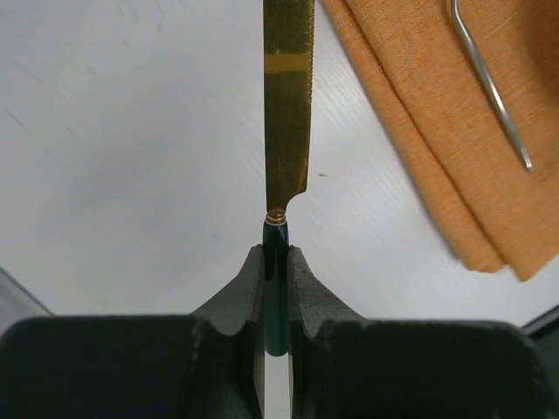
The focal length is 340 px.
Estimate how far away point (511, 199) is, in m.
0.30
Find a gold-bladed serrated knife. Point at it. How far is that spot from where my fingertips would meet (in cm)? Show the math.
Where the fingertips would meet: pixel (277, 254), depth ≈ 14.9 cm
Gold-bladed serrated knife: pixel (288, 17), depth ≈ 9.9 cm
Ahead = object depth - fingertip depth = 9.9 - 14.9 = -5.0 cm
Right of the fingertips ≈ 0.4 cm
Down from the fingertips ≈ -7.5 cm
Distance = √(ahead² + right² + down²) = √((-5.0)² + 0.4² + (-7.5)²) = 9.0 cm
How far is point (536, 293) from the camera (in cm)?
35.3
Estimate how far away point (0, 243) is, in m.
0.32
